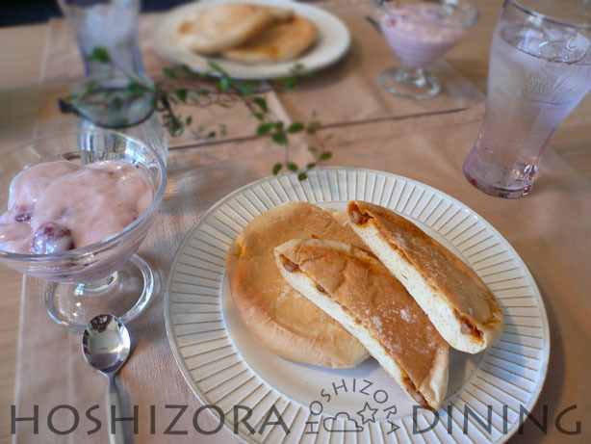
Question: Can u tell how long the glass foot base at [102, 297] is
Answer: 2.7 inches

